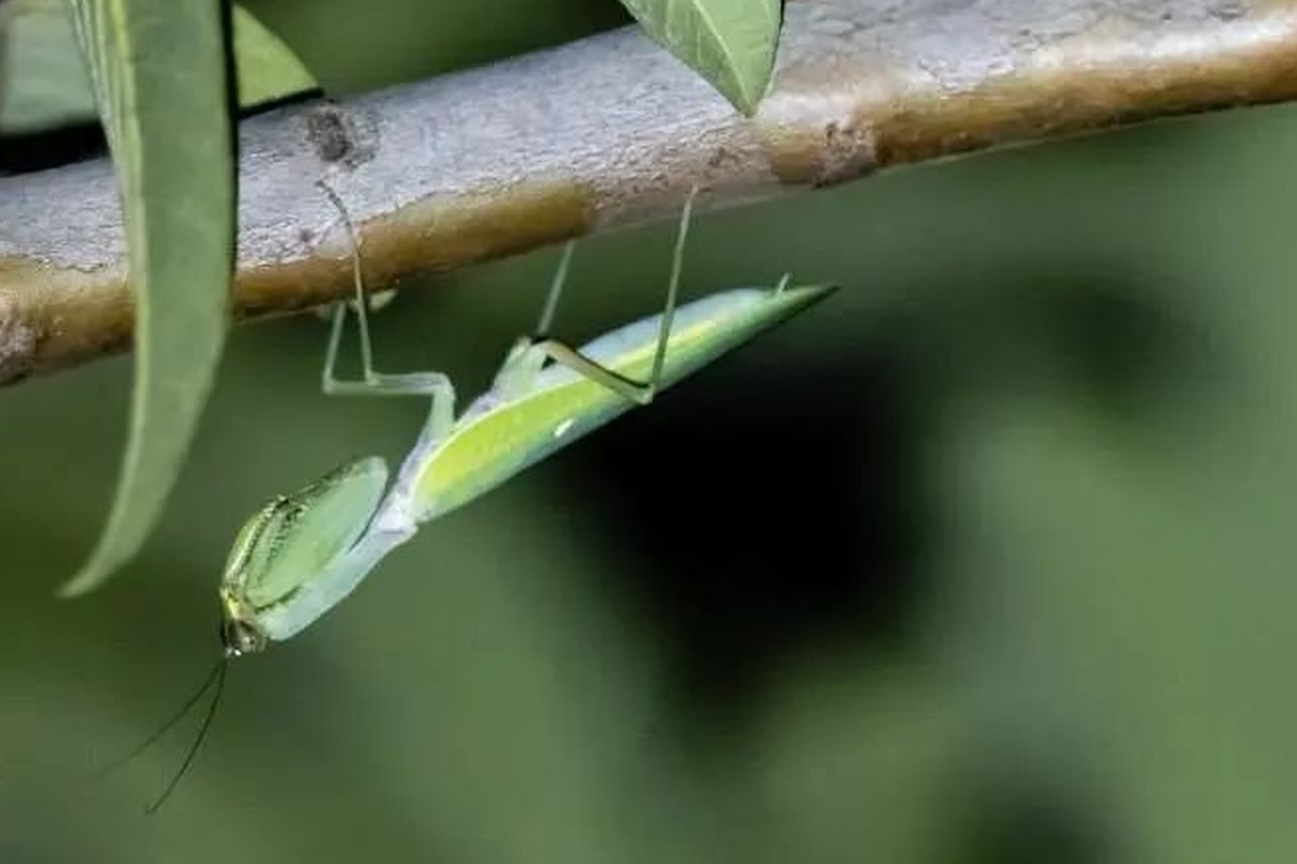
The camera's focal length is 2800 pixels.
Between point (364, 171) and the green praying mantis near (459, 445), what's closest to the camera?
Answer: point (364, 171)
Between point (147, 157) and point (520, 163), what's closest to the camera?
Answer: point (147, 157)
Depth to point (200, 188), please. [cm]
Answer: 8.1
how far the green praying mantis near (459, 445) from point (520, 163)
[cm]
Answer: 3.4
